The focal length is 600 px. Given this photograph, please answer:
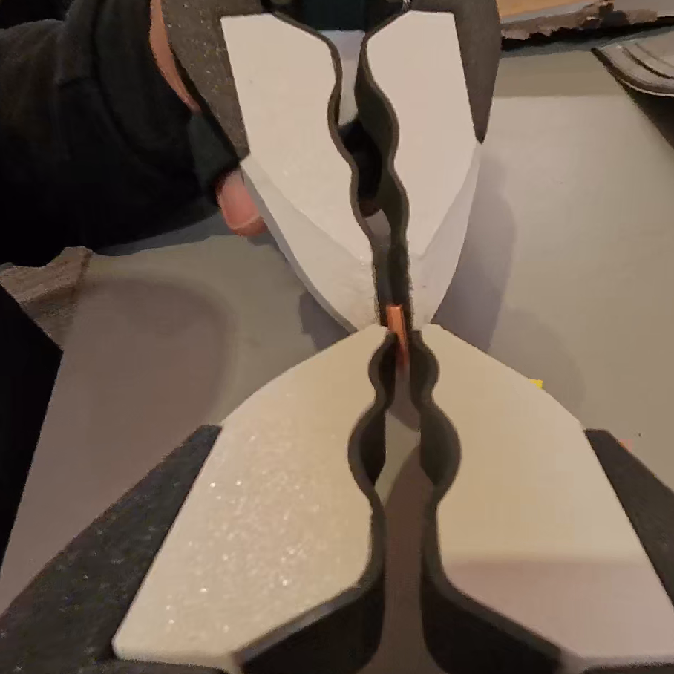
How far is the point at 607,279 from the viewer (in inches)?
8.46

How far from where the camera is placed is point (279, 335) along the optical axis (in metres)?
0.273

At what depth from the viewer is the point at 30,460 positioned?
0.298 meters

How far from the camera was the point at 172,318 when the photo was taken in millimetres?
315

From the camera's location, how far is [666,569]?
0.067 meters

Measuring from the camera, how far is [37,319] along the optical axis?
0.392 metres

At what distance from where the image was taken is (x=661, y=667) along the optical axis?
0.188 feet

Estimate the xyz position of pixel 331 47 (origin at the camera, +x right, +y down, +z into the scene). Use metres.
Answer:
(0.001, -0.075, 0.165)

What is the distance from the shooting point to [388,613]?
0.173m

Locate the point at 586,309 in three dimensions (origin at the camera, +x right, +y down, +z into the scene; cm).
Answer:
(9.3, -0.9, 21.0)

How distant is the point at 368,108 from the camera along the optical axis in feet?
0.554
